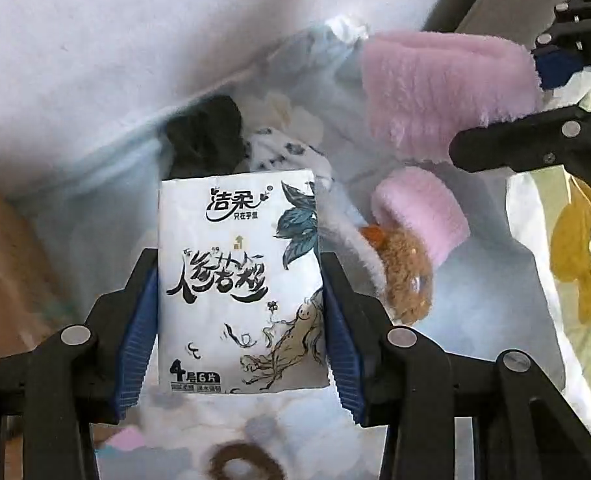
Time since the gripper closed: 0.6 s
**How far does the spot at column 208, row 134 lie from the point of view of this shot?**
Roughly 11.6 inches.

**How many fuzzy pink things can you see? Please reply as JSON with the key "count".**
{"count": 2}

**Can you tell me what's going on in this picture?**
Black gripper fingers hold a white pack printed with Chinese writing and a plant drawing, above a jumble of soft items on a pale surface, while another gripper at the upper right holds something pink and fuzzy.

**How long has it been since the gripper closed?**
It has been 0.6 s since the gripper closed.

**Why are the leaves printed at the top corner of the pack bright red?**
The leaves aren't red; they're a dark blue-green.

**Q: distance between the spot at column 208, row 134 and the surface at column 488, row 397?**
Roughly 10.7 inches.

